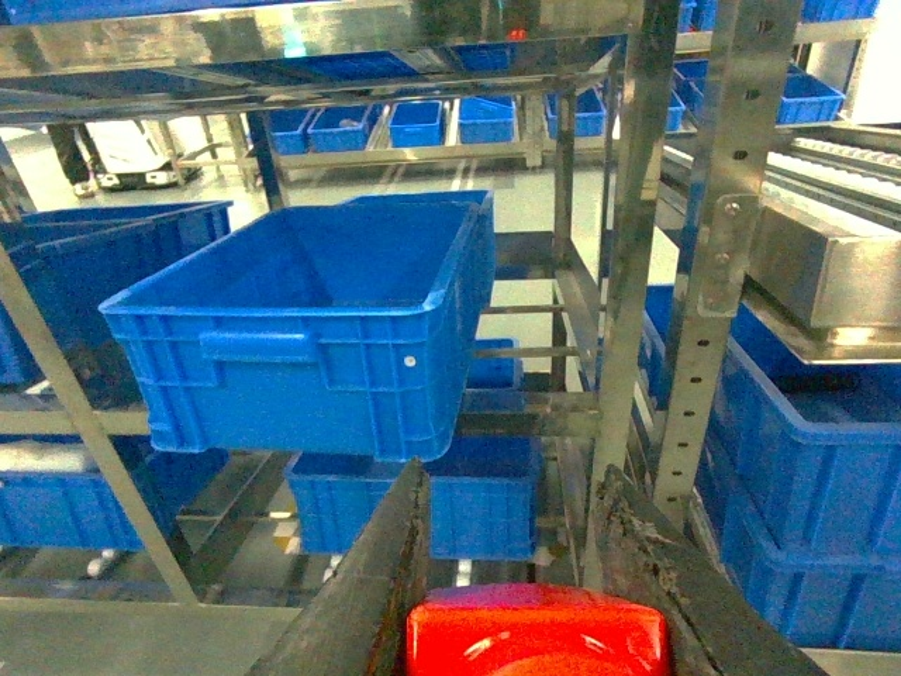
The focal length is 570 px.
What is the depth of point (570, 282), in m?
1.082
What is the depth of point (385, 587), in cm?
6.8
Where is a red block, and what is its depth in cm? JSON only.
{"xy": [535, 634], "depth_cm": 6.7}
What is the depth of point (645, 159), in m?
0.485
